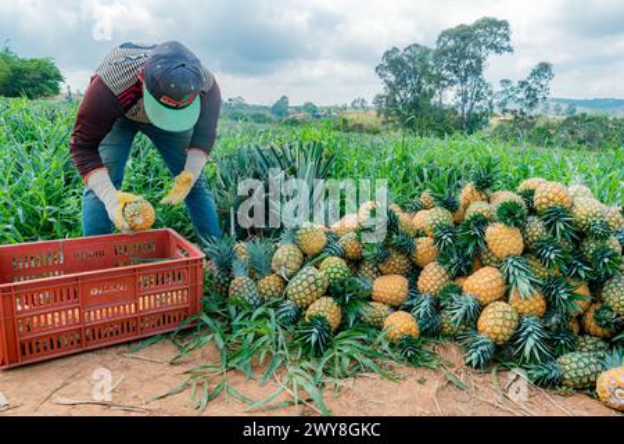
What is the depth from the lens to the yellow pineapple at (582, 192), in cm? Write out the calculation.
Edges: (568, 191), (591, 191)
True size across the view ≈ 11.9 cm
Apparent size = 591 - 568 = 23 px
Focal length ≈ 480 px
Distance from the camera = focal length × true size / apparent size = 480 × 11.9 / 23 = 248.3 cm
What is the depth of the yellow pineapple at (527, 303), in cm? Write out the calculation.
Edges: (508, 302), (546, 302)
True size across the view ≈ 17.4 cm
Apparent size = 546 - 508 = 38 px
Distance from the camera = focal length × true size / apparent size = 480 × 17.4 / 38 = 219.8 cm
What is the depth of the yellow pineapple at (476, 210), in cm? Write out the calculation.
Edges: (464, 212), (493, 212)
True size across the view ≈ 14.6 cm
Apparent size = 493 - 464 = 29 px
Distance from the camera = focal length × true size / apparent size = 480 × 14.6 / 29 = 241.7 cm
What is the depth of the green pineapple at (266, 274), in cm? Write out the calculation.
Edges: (255, 239), (275, 299)
True size across the view ≈ 35.4 cm
Apparent size = √((275 - 255)² + (299 - 239)²) = 63 px
Distance from the camera = focal length × true size / apparent size = 480 × 35.4 / 63 = 269.7 cm
